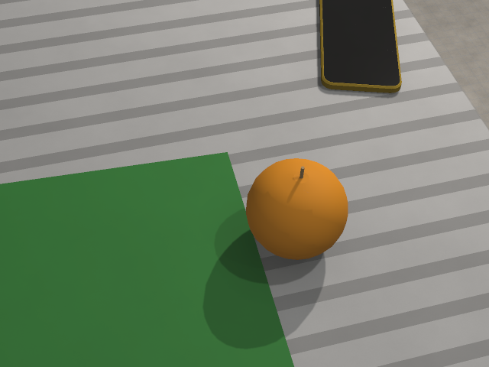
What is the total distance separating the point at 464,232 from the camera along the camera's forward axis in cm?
70.9

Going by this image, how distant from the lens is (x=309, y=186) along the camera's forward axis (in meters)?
0.640

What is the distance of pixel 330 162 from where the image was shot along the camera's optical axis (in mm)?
752

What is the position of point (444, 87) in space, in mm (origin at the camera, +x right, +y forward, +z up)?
(179, 820, 86)

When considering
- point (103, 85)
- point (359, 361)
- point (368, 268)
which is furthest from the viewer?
point (103, 85)

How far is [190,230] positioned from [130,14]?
270 mm

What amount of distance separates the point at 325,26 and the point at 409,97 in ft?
0.363

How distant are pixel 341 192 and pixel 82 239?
19.7 centimetres

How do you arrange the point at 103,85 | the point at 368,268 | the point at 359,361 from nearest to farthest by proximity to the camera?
the point at 359,361
the point at 368,268
the point at 103,85

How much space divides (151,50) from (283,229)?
27.4 cm

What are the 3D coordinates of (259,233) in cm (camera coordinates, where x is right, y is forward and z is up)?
(1.1, 65.3, -3.6)

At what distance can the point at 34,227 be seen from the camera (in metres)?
0.690

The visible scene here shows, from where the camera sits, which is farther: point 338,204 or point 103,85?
point 103,85

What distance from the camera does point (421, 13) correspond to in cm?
193.2

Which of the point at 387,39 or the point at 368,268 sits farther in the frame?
the point at 387,39

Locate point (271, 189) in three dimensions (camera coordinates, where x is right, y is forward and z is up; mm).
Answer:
(19, 643, -4)

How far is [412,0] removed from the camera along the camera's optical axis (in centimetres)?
196.1

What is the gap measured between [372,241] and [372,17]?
0.874 feet

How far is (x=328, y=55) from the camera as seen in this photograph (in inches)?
32.66

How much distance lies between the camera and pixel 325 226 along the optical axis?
0.640m

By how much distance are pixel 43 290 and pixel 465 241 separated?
1.047 ft

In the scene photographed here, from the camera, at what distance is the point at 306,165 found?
655 millimetres
